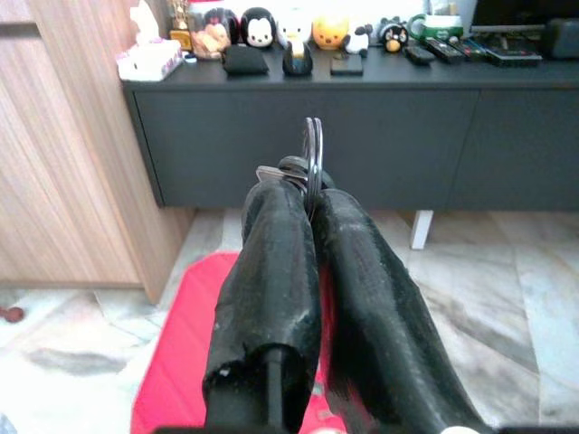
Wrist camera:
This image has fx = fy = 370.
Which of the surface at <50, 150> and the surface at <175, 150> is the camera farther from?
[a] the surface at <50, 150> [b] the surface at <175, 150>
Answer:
[b]
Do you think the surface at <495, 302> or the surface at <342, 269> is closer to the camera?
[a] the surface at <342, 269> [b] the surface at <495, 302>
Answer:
[a]
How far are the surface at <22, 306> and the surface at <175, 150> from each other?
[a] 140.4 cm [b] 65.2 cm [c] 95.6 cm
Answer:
[b]
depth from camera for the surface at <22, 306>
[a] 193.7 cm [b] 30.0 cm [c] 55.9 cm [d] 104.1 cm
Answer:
[d]
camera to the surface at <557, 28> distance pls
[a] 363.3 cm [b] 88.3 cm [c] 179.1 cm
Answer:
[b]
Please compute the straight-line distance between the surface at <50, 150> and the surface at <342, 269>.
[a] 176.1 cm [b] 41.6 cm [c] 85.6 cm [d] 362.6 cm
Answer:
[c]
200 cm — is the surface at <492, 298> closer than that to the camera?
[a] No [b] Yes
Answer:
[b]
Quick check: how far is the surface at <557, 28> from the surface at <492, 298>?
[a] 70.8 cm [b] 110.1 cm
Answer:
[a]
